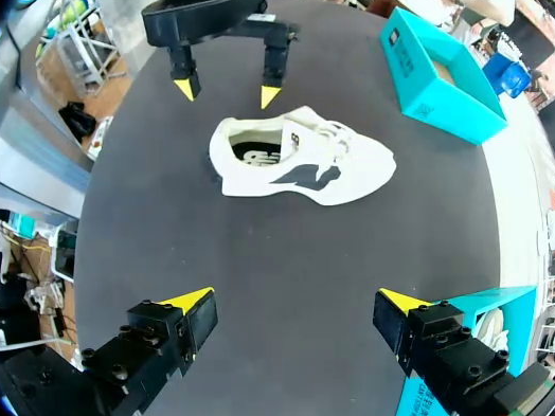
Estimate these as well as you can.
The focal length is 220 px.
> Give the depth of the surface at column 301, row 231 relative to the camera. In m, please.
Close to 0.337 metres.
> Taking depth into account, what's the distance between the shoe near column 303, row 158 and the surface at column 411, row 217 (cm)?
I get 25.2 centimetres.
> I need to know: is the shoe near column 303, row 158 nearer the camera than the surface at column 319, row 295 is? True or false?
True
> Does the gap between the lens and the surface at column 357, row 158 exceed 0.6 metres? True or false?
False
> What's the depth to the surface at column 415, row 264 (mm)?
That's 337 millimetres.
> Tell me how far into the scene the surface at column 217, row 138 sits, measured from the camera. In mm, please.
Around 255 millimetres.
